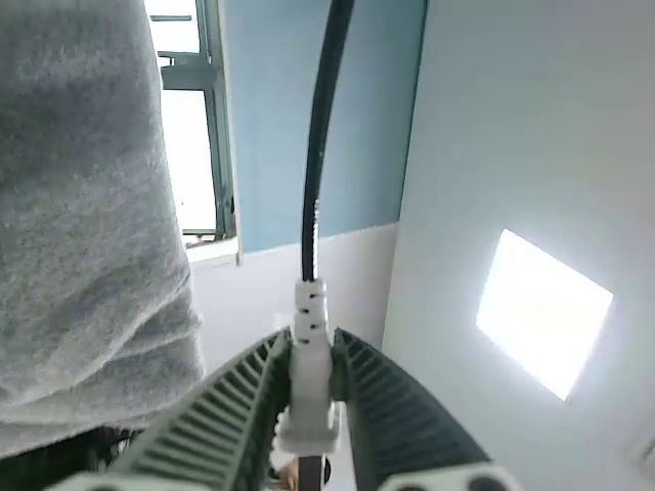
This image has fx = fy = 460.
depth to the point at (424, 231) (feet):
8.6
more distant of the point at (361, 205) / the point at (646, 131):
point at (361, 205)
the point at (380, 137) vs the point at (147, 304) depth delta (feet):
6.9
distance camera to the point at (600, 225) (feet):
5.4
point-to-point distance the point at (600, 225)–the point at (623, 377) (feet):
1.8
the point at (623, 377) camera depth (feet):
5.5
est. distance the point at (424, 231) to the point at (361, 205) (feet):
1.3
